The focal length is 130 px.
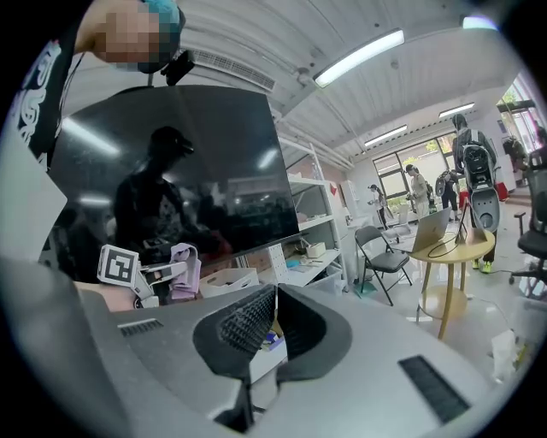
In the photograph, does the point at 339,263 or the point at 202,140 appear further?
the point at 339,263

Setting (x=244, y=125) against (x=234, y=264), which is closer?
(x=244, y=125)

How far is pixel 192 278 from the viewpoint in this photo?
26.0 cm

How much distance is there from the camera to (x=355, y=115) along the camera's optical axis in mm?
2109

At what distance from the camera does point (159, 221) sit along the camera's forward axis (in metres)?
0.290

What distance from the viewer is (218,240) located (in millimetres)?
367

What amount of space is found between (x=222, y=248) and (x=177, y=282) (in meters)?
0.161

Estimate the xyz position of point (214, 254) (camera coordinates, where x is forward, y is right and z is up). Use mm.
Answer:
(356, -186, -101)

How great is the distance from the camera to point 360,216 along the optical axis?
143.30 inches

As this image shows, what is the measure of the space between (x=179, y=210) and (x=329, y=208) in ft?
5.194

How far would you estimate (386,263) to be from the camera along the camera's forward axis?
1.105 meters

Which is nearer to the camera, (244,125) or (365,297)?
(244,125)

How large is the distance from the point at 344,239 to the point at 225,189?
191.6cm

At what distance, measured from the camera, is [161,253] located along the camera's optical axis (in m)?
0.283

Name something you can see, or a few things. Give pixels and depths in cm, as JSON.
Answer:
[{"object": "TV screen", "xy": [170, 162], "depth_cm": 30.9}, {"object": "cloth", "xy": [187, 275], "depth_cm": 25.9}]

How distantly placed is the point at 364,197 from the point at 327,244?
4093 millimetres

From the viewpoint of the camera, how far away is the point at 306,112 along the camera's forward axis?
2.012 m

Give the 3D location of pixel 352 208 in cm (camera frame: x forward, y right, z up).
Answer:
(378.3, 245.7, 39.9)
